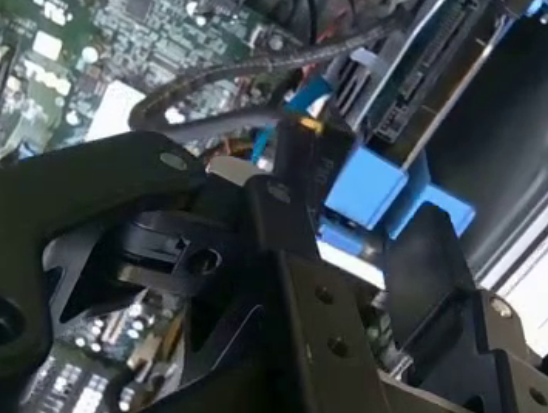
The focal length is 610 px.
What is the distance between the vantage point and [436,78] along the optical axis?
0.655ft

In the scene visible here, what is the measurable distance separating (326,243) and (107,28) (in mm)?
191

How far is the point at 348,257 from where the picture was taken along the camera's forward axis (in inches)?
9.24

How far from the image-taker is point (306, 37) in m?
0.33

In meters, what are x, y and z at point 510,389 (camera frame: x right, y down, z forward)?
(0.036, 0.028, 0.091)

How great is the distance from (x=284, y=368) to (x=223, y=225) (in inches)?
1.57

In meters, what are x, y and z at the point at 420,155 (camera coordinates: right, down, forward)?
(0.055, -0.019, 0.227)

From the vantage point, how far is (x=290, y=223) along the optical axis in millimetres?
111

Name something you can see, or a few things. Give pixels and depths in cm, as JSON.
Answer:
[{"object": "disk", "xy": [425, 64], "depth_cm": 19.9}]

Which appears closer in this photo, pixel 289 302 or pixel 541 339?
pixel 289 302

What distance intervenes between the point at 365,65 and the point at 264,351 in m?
0.18

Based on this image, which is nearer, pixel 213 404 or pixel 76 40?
pixel 213 404

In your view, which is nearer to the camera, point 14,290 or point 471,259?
point 14,290

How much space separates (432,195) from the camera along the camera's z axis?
217 millimetres

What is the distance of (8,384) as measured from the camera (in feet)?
0.22

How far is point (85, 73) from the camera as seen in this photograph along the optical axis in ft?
1.16

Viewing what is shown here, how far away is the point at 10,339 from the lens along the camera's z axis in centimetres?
7.3

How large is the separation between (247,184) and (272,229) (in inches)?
0.59
